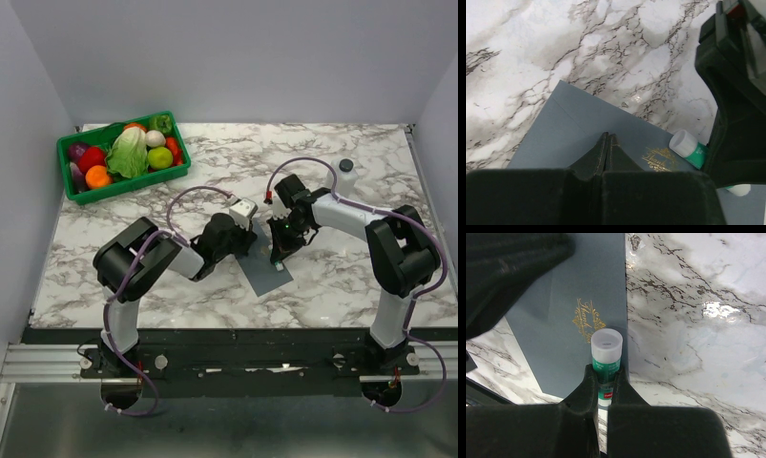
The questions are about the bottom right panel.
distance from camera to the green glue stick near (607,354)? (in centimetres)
10.9 cm

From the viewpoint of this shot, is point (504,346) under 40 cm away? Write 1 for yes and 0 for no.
1

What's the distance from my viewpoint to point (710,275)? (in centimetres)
8.9 cm

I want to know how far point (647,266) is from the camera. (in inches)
3.8 in

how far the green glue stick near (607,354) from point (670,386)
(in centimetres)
6.6 cm

